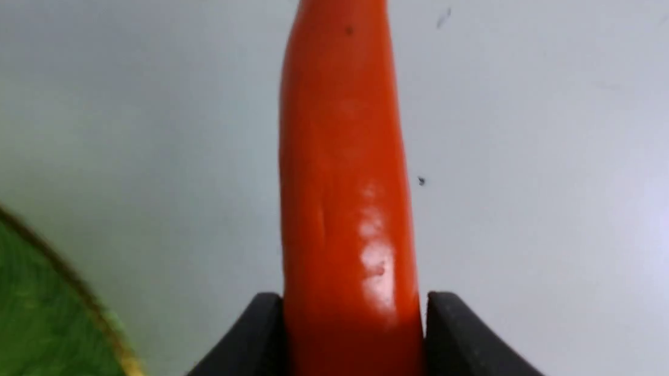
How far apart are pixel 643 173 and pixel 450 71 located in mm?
74

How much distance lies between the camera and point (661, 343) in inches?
7.56

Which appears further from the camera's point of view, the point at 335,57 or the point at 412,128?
the point at 412,128

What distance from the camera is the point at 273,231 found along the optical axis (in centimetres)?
19.2

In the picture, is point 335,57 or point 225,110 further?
point 225,110

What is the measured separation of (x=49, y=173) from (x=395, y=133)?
0.453ft

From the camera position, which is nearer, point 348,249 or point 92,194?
point 348,249

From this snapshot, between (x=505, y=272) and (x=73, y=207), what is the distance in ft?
0.50

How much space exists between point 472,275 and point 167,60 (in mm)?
127

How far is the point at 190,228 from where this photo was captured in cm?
19.3

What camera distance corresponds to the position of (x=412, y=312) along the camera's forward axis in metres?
0.10

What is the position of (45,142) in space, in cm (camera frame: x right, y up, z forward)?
(-9.9, 1.5, 18.9)

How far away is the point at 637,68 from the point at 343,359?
0.475 ft

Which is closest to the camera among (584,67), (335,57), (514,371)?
(514,371)

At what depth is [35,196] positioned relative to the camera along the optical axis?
0.19m

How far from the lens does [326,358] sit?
94 millimetres

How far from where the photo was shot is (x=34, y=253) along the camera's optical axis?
0.618 feet

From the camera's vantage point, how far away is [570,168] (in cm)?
18.4

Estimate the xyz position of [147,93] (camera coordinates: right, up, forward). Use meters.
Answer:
(-0.063, 0.032, 0.185)

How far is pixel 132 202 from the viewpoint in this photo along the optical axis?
192 millimetres

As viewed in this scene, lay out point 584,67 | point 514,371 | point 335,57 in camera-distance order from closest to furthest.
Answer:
point 514,371 → point 335,57 → point 584,67

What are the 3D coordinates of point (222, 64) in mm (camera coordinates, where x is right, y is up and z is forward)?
(-37, 41, 182)

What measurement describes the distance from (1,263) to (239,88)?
3.98 inches
